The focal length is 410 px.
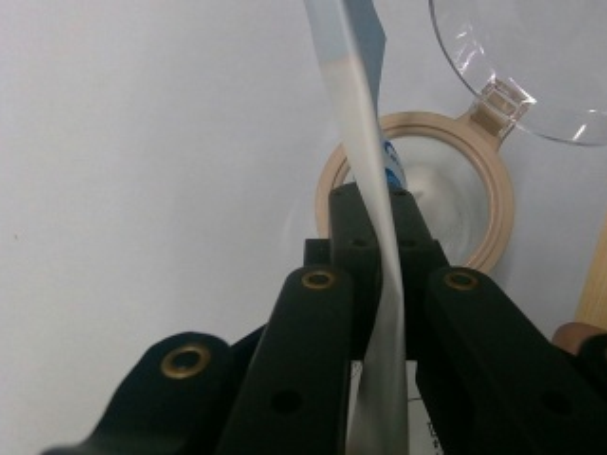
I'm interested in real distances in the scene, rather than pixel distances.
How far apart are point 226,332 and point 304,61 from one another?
18.7cm

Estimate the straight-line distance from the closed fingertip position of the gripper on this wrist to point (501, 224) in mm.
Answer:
72

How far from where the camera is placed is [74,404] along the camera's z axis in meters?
0.29

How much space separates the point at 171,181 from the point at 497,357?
0.27 meters

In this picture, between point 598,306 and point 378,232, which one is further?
point 598,306

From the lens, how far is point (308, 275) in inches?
3.22

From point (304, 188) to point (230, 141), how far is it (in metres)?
0.06

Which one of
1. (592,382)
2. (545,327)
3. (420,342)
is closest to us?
(592,382)

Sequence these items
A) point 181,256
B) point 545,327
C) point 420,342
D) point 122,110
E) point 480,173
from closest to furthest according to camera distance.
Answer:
point 420,342 < point 480,173 < point 545,327 < point 181,256 < point 122,110

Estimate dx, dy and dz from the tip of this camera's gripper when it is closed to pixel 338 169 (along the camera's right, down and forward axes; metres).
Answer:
(-0.005, -0.026, 0.060)

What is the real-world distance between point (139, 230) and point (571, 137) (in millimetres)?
262

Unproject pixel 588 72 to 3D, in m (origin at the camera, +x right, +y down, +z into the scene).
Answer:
(0.177, -0.096, 0.239)

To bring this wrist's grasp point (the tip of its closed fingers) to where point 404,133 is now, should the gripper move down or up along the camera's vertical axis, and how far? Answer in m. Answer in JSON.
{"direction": "up", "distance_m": 0.041}

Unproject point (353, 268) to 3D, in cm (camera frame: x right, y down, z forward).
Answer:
(1.1, 0.9, 8.9)

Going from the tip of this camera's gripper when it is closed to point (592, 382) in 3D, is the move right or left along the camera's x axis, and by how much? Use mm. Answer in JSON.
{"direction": "right", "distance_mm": 23}

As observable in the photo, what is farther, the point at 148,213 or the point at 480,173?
the point at 148,213

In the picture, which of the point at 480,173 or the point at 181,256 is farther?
the point at 181,256

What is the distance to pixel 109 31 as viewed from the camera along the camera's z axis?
0.32 metres

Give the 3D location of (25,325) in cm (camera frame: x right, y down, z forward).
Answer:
(-19.4, 6.9, 30.5)

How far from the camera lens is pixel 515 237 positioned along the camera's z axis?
0.24 metres

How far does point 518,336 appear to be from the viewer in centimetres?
6.2

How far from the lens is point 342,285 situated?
0.08 meters

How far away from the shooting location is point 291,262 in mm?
267

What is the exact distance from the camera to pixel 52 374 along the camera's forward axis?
0.973ft

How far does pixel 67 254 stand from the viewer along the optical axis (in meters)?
0.30

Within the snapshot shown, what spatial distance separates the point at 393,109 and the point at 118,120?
7.66 inches

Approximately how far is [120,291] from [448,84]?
25.8 centimetres
